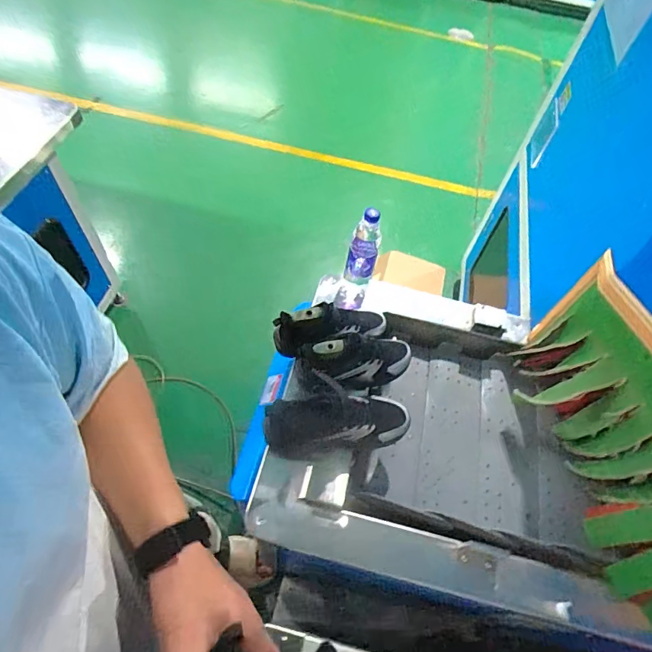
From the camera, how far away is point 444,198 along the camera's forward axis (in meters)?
2.277

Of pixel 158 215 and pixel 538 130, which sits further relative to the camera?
pixel 158 215

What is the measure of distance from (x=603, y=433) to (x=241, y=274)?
1.631 meters

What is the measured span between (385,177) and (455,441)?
1672 millimetres

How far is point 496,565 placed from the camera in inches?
28.95

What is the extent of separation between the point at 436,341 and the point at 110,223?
162.3 centimetres

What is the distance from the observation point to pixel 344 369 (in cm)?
86.4

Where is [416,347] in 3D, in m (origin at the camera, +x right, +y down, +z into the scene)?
(0.219, 0.053, 1.071)

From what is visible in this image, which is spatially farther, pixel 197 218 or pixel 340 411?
pixel 197 218

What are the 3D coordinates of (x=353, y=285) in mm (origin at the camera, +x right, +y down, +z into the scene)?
(66, -96, 1042)

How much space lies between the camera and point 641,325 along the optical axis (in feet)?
2.381

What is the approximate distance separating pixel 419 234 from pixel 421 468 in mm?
1626

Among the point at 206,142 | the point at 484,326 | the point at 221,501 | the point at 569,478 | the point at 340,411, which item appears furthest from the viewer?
the point at 206,142

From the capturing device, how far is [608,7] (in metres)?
1.095

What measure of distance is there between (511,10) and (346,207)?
127.4cm

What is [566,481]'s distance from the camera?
86.8cm

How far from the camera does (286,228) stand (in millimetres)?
2158

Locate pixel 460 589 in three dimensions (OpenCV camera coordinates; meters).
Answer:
(0.223, 0.437, 0.731)

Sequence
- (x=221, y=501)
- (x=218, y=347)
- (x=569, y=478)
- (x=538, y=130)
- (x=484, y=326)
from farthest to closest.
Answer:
1. (x=218, y=347)
2. (x=221, y=501)
3. (x=538, y=130)
4. (x=484, y=326)
5. (x=569, y=478)

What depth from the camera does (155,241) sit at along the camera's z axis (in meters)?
2.059

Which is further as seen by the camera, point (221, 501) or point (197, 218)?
point (197, 218)

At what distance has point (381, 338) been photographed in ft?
3.125

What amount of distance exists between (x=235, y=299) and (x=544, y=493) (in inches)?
60.77
